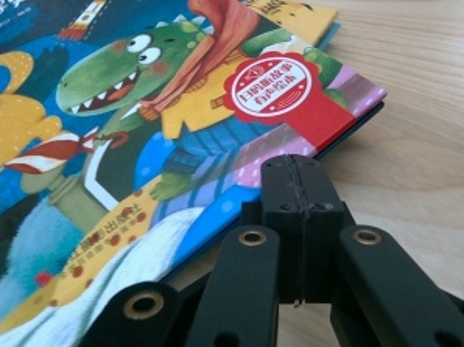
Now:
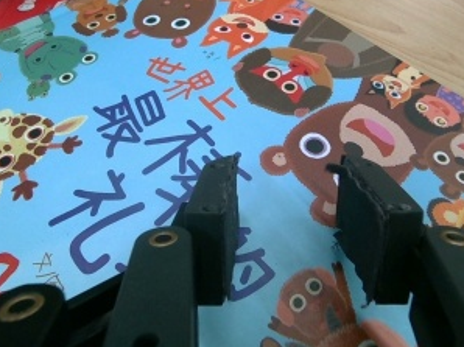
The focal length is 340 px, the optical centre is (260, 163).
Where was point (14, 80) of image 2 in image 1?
out of view
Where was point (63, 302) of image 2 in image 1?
on the gripper
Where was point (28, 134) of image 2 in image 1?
out of view
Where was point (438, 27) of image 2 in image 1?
out of view
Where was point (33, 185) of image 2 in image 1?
out of view
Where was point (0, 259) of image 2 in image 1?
out of view
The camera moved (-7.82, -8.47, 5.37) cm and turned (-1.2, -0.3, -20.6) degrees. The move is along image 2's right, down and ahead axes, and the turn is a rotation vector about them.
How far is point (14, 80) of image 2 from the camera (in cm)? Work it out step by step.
In image 1: out of view, so can't triangulate
Depth ≈ 15.2 cm
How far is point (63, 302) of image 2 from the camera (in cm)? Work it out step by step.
In image 1: it moves with the camera, so can't triangulate
Depth ≈ 5.3 cm
